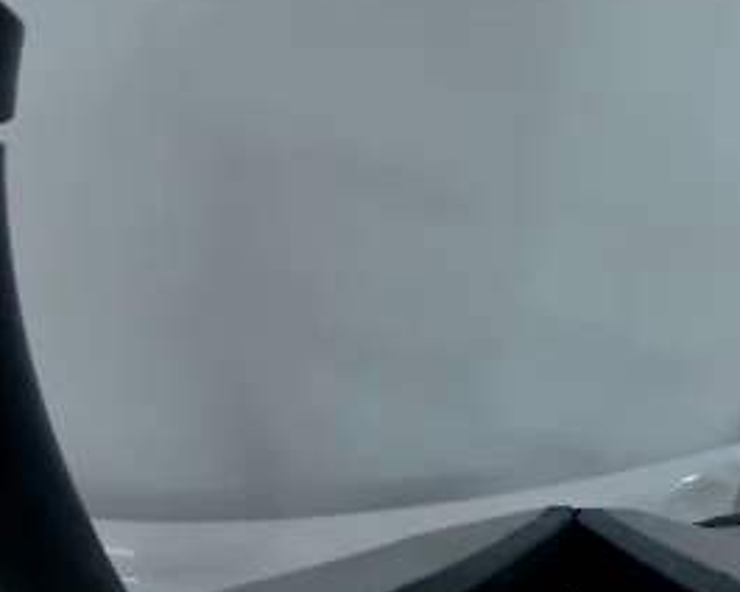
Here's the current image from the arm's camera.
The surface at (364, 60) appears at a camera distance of 148 mm.
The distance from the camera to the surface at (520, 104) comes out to 149 mm.
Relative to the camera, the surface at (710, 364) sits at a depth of 175 mm.
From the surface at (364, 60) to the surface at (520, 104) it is 60 mm.
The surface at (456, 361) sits 174 mm from the camera.
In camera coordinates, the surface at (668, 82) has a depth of 142 mm.
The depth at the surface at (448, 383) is 177 mm.
